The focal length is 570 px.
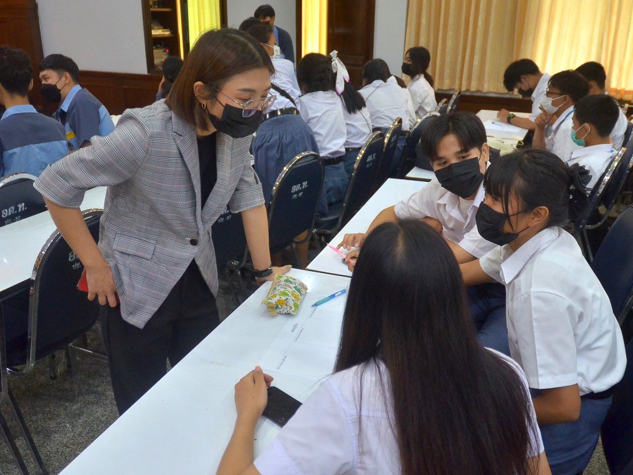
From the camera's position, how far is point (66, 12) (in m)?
7.06

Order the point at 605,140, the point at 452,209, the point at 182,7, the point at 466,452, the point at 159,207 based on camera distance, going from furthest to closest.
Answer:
the point at 182,7 > the point at 605,140 > the point at 452,209 > the point at 159,207 > the point at 466,452

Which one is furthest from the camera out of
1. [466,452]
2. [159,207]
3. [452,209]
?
[452,209]

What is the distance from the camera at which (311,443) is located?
0.86 meters

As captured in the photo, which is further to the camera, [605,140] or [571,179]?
[605,140]

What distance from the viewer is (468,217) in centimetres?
210

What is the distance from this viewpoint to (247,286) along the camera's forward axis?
134 inches

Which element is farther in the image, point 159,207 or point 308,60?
point 308,60

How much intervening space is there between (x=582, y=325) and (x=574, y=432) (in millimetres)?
281

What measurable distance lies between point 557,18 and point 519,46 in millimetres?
425

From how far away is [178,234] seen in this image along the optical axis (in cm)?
146

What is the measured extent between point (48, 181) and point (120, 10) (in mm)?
6290

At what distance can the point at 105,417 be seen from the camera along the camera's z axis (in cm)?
226

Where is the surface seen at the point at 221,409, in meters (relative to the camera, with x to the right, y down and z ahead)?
(-0.20, 0.37, 1.23)

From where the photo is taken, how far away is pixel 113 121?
13.5 ft

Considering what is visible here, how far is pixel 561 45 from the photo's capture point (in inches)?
227

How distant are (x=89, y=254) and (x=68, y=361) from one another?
1383 millimetres

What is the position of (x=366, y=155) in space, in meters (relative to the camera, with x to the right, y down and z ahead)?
(0.28, -0.46, 3.18)

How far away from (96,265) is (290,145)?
2084 mm

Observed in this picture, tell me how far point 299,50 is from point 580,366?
633 cm

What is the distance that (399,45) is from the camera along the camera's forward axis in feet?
20.6

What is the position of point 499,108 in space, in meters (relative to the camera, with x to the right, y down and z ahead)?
(1.96, -1.39, 6.16)

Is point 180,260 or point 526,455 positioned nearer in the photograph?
point 526,455
